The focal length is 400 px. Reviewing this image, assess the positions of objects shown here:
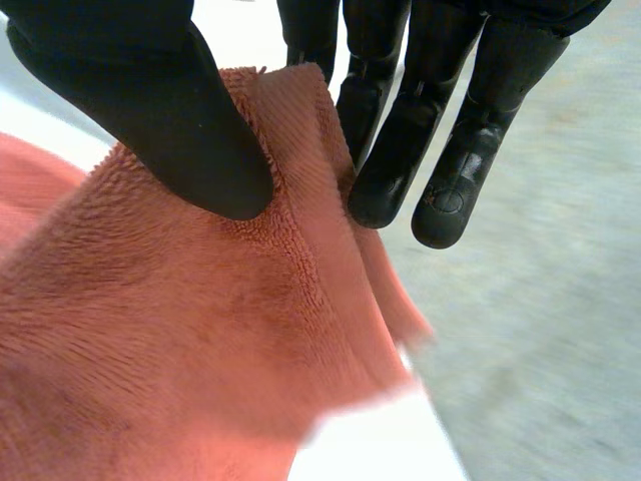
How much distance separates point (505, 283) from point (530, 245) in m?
0.07

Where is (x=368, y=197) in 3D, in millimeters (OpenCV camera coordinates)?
(16, -12, 123)

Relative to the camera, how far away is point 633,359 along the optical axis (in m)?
0.46

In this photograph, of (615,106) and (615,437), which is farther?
(615,106)

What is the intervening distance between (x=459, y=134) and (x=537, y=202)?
542 millimetres

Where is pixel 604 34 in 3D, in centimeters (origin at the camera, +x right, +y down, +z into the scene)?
(44.9, -31.7, 61.1)

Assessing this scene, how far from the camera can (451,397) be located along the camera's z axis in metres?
0.56

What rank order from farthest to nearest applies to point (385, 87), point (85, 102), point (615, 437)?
point (615, 437)
point (385, 87)
point (85, 102)

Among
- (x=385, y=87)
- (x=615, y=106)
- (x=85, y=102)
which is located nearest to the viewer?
(x=85, y=102)

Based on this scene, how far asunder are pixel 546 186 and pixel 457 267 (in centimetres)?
17.6

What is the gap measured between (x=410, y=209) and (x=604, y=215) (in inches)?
11.10

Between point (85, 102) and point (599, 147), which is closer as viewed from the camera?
point (85, 102)

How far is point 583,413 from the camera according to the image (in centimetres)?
47.3

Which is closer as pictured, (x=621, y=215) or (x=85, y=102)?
(x=85, y=102)

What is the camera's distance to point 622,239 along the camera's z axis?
1.669ft

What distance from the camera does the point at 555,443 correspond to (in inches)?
18.80

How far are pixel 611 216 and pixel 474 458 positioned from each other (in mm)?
371

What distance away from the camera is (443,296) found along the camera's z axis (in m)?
0.61

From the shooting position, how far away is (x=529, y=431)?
49.6cm

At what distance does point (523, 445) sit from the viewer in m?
0.49

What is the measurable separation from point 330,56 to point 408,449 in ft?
1.43

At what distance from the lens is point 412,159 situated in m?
0.13

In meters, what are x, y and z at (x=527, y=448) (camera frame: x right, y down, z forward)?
(0.264, 0.266, 0.491)
